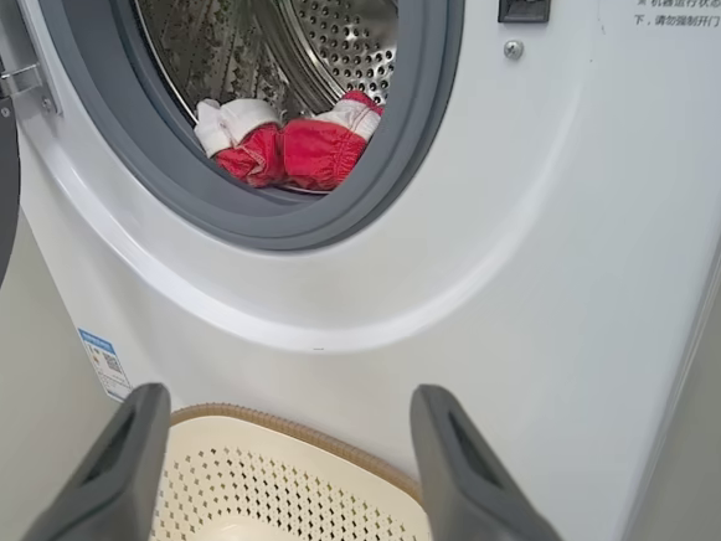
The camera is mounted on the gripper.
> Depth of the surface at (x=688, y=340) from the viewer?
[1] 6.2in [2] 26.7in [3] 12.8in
3
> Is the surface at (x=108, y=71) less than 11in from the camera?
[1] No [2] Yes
1
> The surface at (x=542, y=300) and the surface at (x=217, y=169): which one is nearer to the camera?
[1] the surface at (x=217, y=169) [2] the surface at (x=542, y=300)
2
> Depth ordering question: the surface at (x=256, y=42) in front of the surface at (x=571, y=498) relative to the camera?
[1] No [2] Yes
1
